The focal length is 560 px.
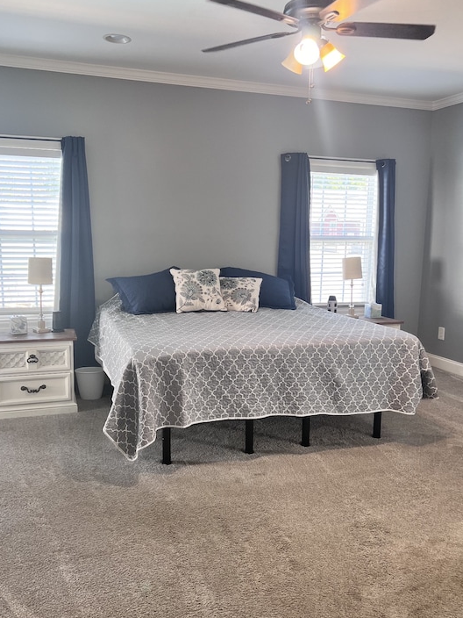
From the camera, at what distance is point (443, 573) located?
2.19 meters

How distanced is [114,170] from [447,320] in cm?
346

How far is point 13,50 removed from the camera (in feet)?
13.4

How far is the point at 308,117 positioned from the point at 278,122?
1.03ft

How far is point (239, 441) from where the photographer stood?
3.54 m

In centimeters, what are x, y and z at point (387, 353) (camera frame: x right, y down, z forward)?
(98, 28, 349)

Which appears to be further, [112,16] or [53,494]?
[112,16]

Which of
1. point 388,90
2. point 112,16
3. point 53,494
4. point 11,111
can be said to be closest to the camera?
point 53,494

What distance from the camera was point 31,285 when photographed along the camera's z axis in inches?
180

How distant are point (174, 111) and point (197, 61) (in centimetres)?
56

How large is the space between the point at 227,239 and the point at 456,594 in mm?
3555

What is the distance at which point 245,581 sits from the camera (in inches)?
83.6

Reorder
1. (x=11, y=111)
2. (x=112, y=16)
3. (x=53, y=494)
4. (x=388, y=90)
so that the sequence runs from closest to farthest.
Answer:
(x=53, y=494) → (x=112, y=16) → (x=11, y=111) → (x=388, y=90)

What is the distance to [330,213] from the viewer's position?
5.42 metres

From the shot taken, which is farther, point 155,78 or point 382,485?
point 155,78

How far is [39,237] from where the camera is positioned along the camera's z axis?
454cm

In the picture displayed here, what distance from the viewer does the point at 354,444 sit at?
3.53 m

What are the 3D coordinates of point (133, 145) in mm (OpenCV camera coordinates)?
(-825, -1379, 4707)

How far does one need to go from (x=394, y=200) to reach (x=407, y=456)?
9.63ft

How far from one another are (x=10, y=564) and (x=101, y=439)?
138 centimetres

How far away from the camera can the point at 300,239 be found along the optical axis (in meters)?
5.17

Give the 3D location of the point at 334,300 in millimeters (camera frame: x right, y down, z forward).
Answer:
(979, -78, 5286)

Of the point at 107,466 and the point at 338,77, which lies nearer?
the point at 107,466
